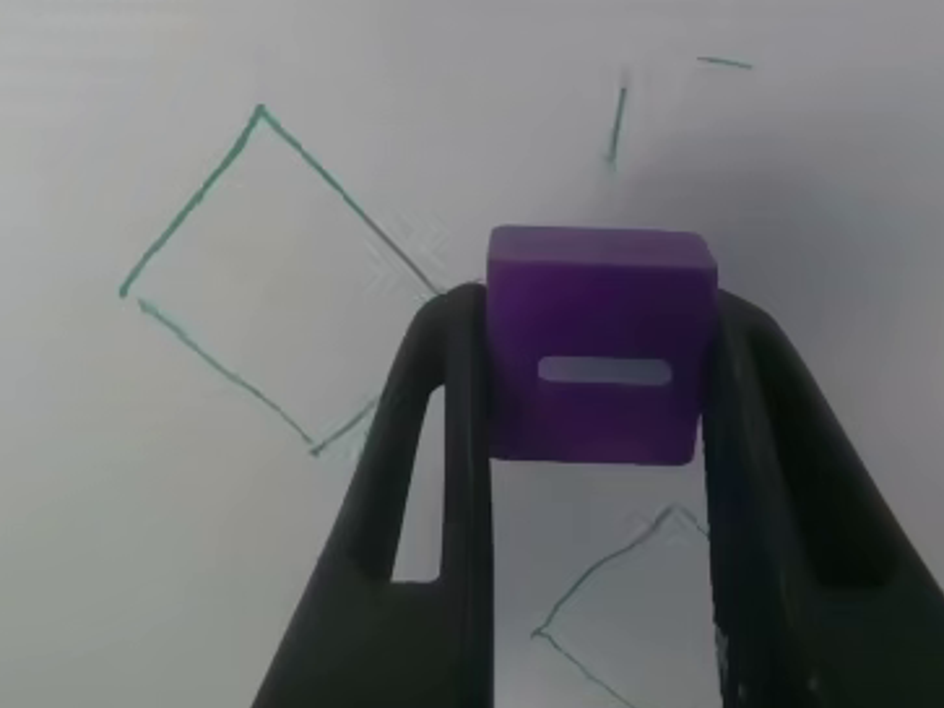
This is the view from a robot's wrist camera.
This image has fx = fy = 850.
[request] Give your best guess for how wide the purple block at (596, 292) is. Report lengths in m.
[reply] 0.028 m.
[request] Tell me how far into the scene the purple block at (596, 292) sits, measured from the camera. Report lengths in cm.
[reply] 10.8 cm.
